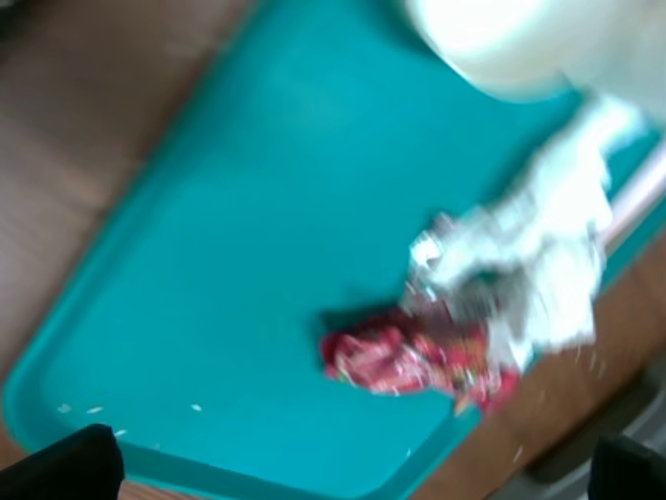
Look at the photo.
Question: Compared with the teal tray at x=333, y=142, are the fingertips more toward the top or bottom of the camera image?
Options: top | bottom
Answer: bottom

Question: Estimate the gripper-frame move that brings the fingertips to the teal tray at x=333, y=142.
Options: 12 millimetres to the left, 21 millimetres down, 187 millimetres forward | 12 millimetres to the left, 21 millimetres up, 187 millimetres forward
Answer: 12 millimetres to the left, 21 millimetres up, 187 millimetres forward

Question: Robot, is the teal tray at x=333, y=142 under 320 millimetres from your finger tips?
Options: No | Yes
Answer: Yes

